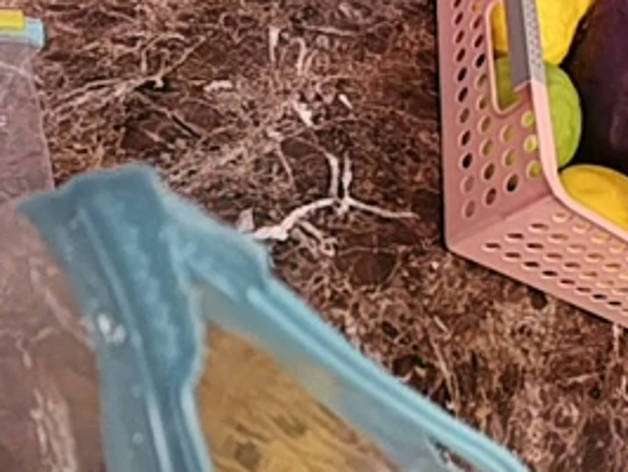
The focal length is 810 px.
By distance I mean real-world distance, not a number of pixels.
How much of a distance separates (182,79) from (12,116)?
0.084 m

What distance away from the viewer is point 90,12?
341 millimetres

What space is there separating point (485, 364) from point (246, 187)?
0.151 meters

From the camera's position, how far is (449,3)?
48.3cm

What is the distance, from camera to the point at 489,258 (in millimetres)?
413

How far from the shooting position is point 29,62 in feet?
1.029

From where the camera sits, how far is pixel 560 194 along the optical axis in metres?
0.353

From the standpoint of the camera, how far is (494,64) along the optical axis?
1.366ft

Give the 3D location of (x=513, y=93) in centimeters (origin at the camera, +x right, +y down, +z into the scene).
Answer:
(9.8, -7.3, 39.3)

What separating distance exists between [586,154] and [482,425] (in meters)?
0.172

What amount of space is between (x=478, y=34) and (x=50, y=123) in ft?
0.800

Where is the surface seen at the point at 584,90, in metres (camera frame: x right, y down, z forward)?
(0.153, -0.086, 0.444)

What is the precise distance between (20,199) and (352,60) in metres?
0.209

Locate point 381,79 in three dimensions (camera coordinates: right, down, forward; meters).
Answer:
(0.036, -0.086, 0.439)

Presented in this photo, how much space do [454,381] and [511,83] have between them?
14.9 cm

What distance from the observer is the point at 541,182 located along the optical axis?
35.6cm

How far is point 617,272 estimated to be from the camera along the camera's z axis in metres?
0.413

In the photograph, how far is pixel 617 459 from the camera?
1.434 feet
